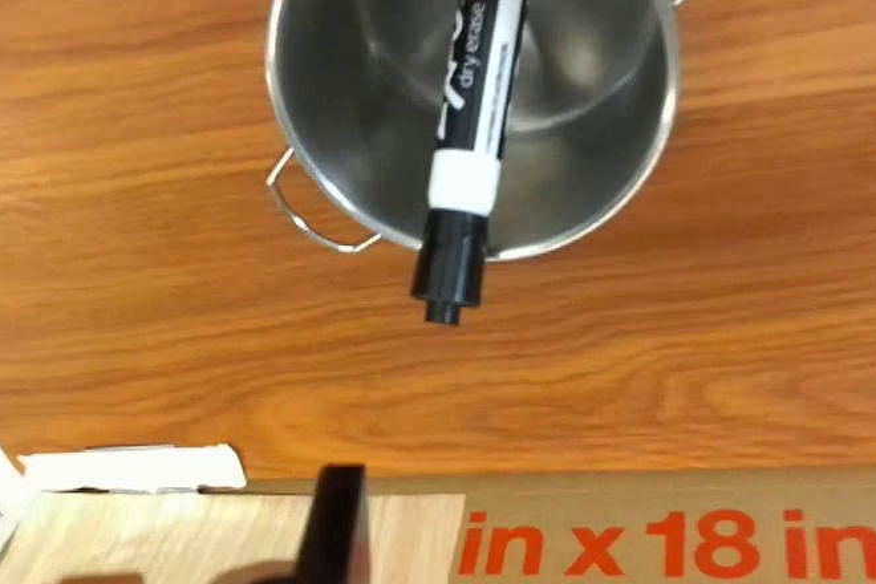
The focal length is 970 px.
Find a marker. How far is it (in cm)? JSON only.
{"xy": [433, 280], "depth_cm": 24.1}
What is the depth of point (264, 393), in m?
0.406
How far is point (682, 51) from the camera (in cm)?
28.0
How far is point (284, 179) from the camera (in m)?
0.336
